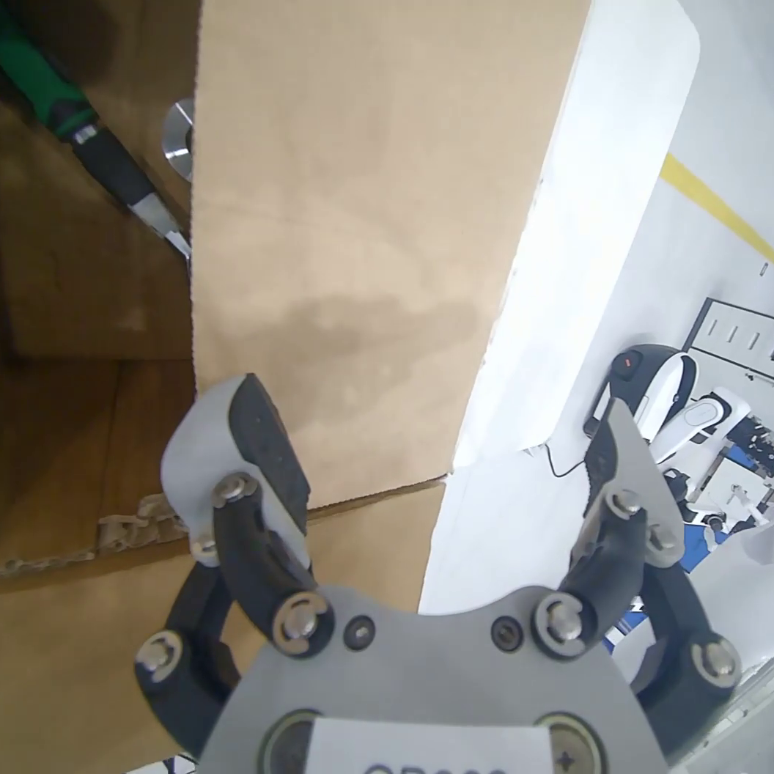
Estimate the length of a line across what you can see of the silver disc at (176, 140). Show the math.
Actual span ≈ 3.1 cm
Edge pixels: (176, 172), (178, 101)
Apparent span = √((178 - 176)² + (172 - 101)²) = 71 px
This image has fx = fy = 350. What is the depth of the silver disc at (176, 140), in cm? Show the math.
Distance = focal length · actual span / apparent span = 350 · 3.1 / 71 = 15.3 cm
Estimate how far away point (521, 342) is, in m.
0.458
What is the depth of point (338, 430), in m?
0.145
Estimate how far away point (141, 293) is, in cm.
20.6
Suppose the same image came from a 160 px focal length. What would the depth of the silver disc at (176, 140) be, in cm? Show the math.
Distance = focal length · actual span / apparent span = 160 · 3.1 / 71 = 7.0 cm
